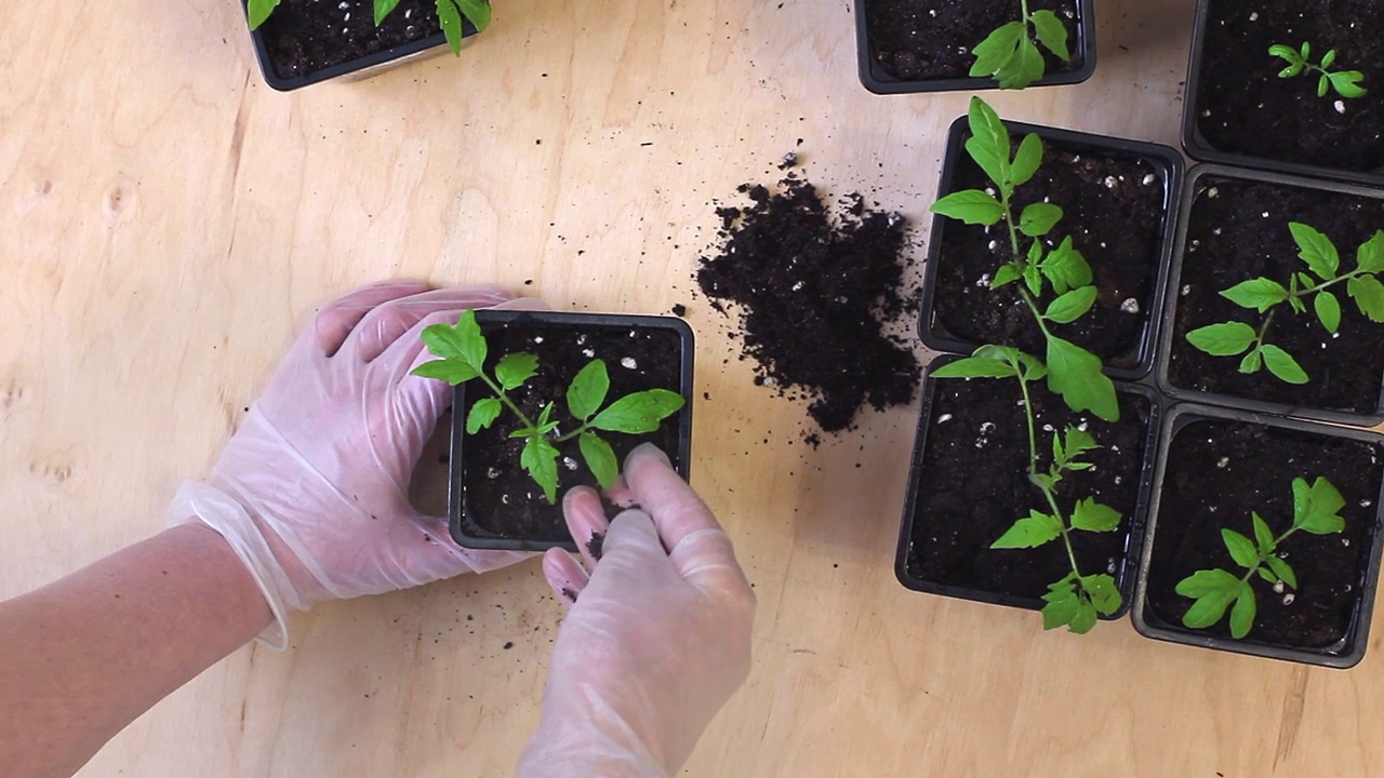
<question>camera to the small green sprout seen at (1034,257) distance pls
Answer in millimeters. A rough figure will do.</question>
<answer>About 438 millimetres</answer>
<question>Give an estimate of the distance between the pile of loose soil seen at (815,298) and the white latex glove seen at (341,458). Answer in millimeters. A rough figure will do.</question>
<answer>About 198 millimetres</answer>
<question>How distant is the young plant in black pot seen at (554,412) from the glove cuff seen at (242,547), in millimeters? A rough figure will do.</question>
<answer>About 143 millimetres</answer>
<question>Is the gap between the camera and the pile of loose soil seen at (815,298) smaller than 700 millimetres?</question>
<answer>Yes</answer>
